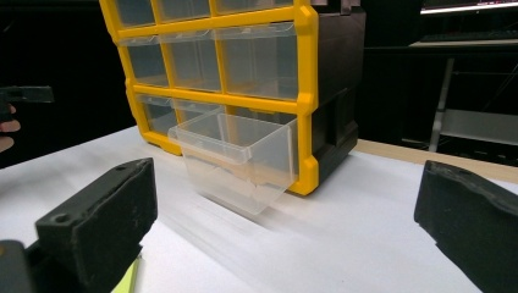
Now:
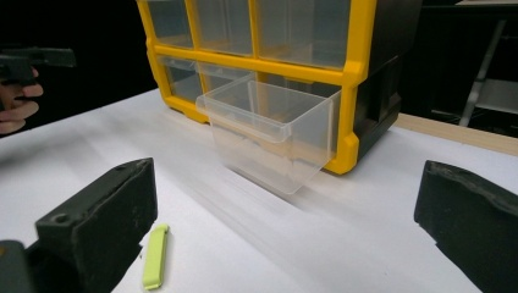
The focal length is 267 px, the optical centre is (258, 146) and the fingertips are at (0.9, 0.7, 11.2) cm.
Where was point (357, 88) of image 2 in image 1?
[311, 116]
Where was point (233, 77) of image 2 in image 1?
[204, 111]
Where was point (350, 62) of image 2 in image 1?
[301, 94]
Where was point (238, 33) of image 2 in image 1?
[211, 73]
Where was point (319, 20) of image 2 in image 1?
[281, 60]
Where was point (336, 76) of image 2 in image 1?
[292, 106]
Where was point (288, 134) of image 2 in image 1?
[249, 157]
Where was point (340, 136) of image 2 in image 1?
[300, 159]
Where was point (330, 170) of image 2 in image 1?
[294, 191]
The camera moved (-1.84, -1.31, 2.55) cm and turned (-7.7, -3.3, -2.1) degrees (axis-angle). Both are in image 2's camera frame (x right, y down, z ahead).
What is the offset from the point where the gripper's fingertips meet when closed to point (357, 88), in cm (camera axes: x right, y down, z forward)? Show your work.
Match in image 1: (311, 116)
Lens distortion: small
Without the rotation = (311, 116) rotated by (7.7, 3.3, 2.1) degrees = (330, 81)
Shift in x = 330 - 357 = -27 px
Pixels from centre = 330 - 258 = 72 px
Depth = (focal length * move right - pixels from centre * move ahead) / shift = (267 * (-1.84) - 72 * 2.55) / (-27) = (-491.28 - 183.6) / (-27) = -674.88 / (-27) = 25.0 cm
Right of the camera = (x - centre x) * depth / focal length = (357 - 258) * 25.0 / 267 = 9.3 cm
Down from the camera = (y - centre y) * depth / focal length = (88 - 146) * 25.0 / 267 = -5.4 cm
From the fingertips = (right, down, depth) - fingertips = (9.3, -5.4, 25.0) - (0.9, 0.7, 11.2) = (8.4, -6.1, 13.8) cm
Between the fingers? no
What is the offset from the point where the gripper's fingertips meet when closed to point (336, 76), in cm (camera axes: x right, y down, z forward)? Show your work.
Match in image 1: (292, 106)
Lens distortion: small
Without the rotation = (292, 106) rotated by (7.7, 3.3, 2.1) degrees = (311, 69)
Shift in x = 311 - 336 = -25 px
Pixels from centre = 311 - 258 = 53 px
Depth = (focal length * move right - pixels from centre * move ahead) / shift = (267 * (-1.84) - 53 * 2.55) / (-25) = (-491.28 - 135.15) / (-25) = -626.43 / (-25) = 25.1 cm
Right of the camera = (x - centre x) * depth / focal length = (336 - 258) * 25.1 / 267 = 7.3 cm
Down from the camera = (y - centre y) * depth / focal length = (76 - 146) * 25.1 / 267 = -6.6 cm
From the fingertips = (right, down, depth) - fingertips = (7.3, -6.6, 25.1) - (0.9, 0.7, 11.2) = (6.4, -7.3, 13.9) cm
Between the fingers? no
